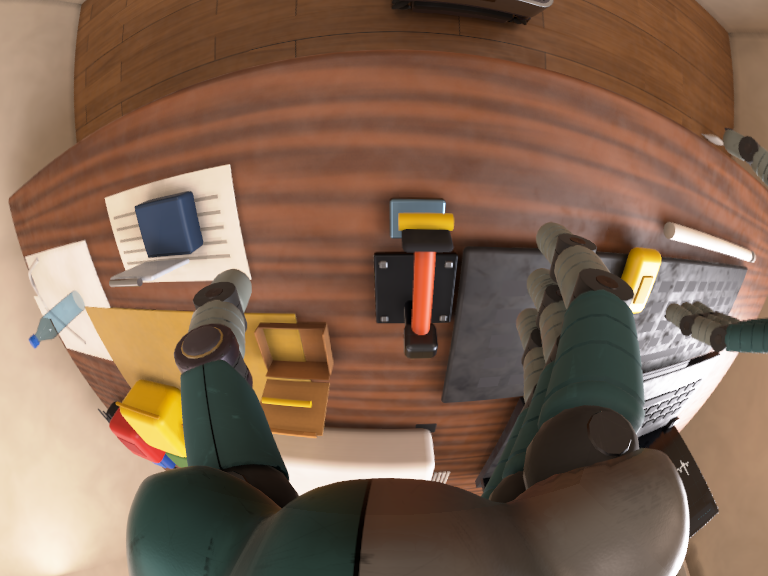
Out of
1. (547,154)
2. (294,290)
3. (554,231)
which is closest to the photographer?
(554,231)

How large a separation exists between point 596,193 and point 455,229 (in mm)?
265

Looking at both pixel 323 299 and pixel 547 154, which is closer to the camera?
pixel 547 154

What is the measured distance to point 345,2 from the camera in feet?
2.340

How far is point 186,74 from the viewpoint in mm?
811

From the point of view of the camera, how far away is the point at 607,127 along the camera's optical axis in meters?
0.321

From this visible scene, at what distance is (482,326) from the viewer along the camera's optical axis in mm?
480

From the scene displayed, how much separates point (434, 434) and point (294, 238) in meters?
0.605

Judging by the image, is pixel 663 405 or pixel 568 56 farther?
pixel 568 56

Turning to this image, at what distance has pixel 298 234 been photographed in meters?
0.431

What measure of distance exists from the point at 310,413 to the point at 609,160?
68.1cm

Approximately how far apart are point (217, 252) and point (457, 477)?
1.015 meters

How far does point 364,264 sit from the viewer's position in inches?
17.94

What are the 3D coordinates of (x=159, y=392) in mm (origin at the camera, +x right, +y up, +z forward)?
(-621, -289, 595)

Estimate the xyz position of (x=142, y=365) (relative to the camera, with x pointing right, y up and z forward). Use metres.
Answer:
(-0.693, -0.222, 0.606)

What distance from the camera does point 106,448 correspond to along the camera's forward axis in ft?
3.479

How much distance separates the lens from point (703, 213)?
0.364m

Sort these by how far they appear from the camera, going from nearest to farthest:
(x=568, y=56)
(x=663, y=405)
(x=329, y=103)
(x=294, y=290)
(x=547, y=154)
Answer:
(x=329, y=103) → (x=547, y=154) → (x=294, y=290) → (x=663, y=405) → (x=568, y=56)

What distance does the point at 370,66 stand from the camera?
308 millimetres

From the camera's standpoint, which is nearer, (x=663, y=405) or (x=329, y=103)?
(x=329, y=103)

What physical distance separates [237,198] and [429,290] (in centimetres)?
32.4

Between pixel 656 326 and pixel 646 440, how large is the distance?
70.8 cm

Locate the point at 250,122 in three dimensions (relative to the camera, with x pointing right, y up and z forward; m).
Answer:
(-0.194, 0.241, 0.342)
